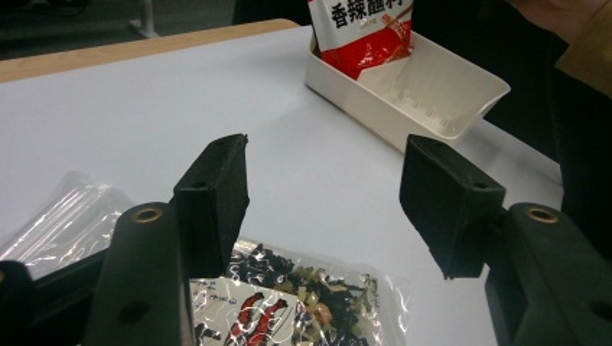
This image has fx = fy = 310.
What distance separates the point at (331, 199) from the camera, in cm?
30.2cm

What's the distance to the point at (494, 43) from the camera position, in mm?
488mm

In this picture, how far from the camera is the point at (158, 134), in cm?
30.5cm

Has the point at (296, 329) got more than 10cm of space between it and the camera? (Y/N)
Y

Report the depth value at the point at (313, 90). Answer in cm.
43.6cm

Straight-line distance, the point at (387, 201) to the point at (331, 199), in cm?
6.3cm

